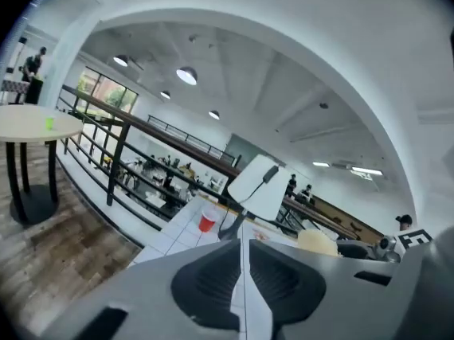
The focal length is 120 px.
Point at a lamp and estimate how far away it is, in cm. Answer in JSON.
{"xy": [258, 189], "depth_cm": 36.6}
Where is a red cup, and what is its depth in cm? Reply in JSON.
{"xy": [209, 216], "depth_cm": 44.4}
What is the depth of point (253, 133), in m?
5.594
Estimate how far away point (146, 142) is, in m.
4.819
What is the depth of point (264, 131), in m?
5.555
